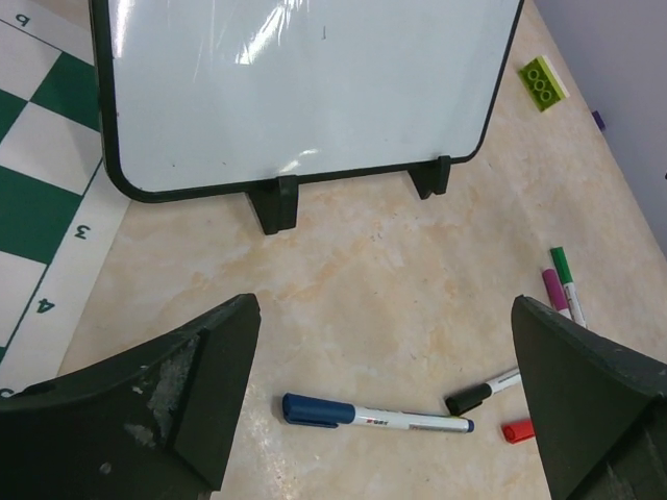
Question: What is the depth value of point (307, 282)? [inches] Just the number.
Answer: 10.9

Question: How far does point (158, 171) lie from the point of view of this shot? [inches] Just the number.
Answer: 8.6

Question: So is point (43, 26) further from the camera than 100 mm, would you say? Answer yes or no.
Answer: Yes

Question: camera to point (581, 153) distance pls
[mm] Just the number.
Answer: 602

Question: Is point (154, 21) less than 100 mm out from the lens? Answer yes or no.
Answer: No

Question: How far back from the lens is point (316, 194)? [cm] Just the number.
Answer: 30.6

